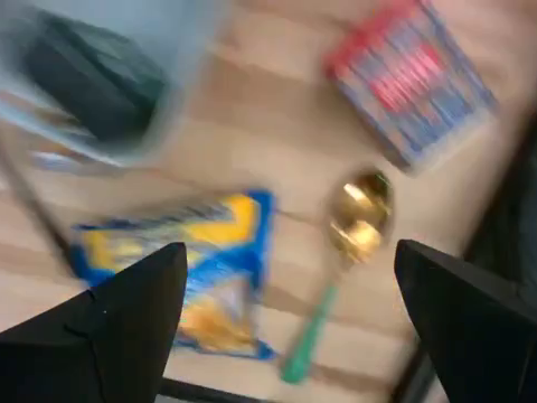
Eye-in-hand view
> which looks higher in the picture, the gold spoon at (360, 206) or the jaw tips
The gold spoon at (360, 206).
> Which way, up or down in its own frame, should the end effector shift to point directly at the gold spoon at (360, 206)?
down
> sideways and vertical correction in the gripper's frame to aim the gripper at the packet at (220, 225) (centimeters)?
4.0 left, 4.7 down
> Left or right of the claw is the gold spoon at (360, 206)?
right
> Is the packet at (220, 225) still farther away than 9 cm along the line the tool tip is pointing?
Yes.
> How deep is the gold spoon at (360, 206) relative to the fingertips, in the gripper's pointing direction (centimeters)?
15.2
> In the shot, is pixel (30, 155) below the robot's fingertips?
No.
